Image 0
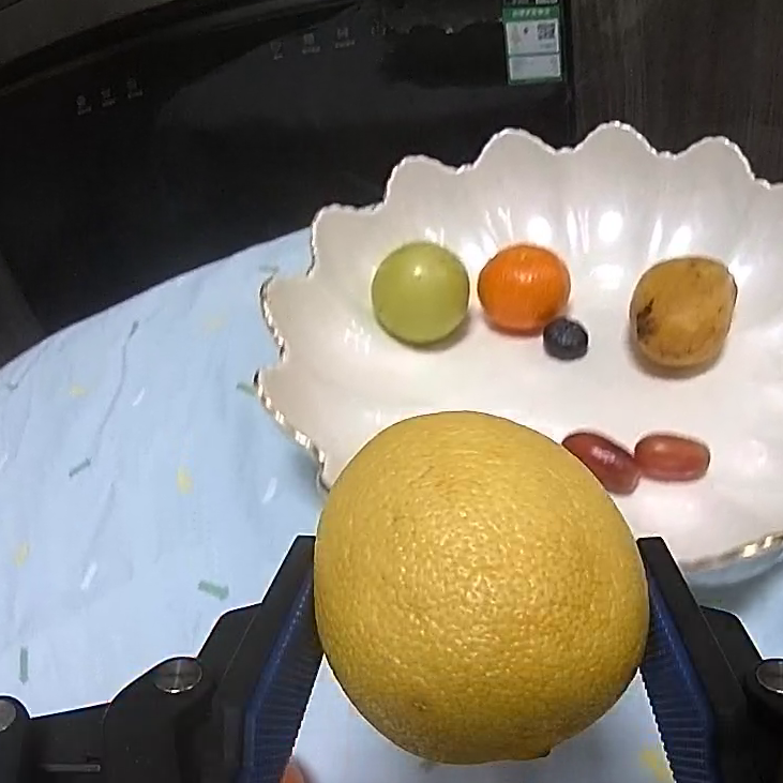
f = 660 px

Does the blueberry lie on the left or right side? right
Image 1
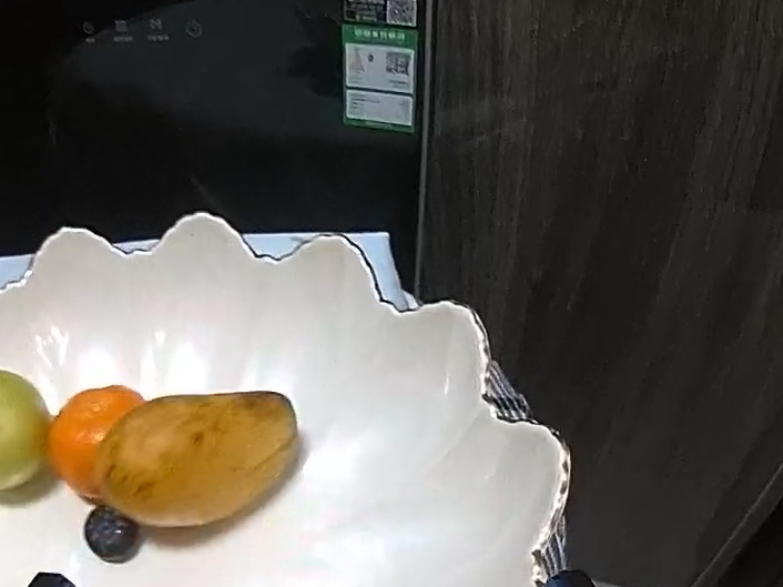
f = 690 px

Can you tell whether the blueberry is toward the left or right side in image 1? left
